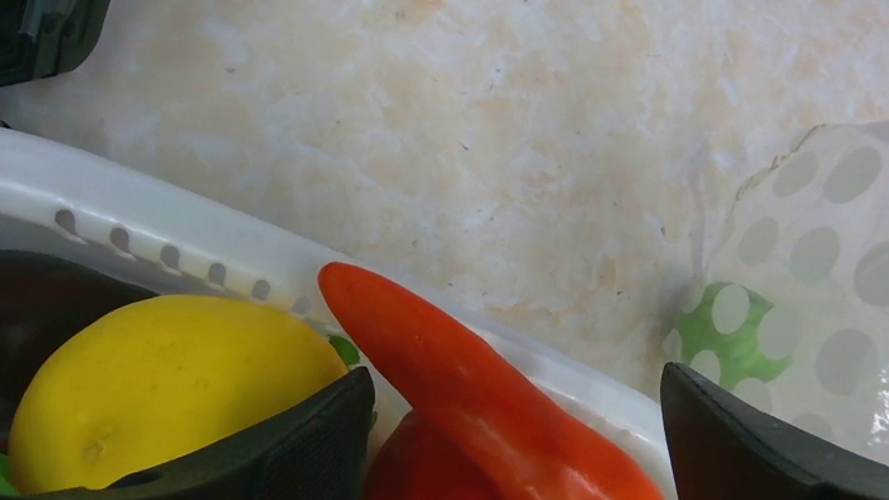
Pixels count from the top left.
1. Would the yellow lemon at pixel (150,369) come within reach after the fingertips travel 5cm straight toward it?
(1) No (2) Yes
1
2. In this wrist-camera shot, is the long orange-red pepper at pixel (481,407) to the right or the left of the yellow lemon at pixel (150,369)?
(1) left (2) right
2
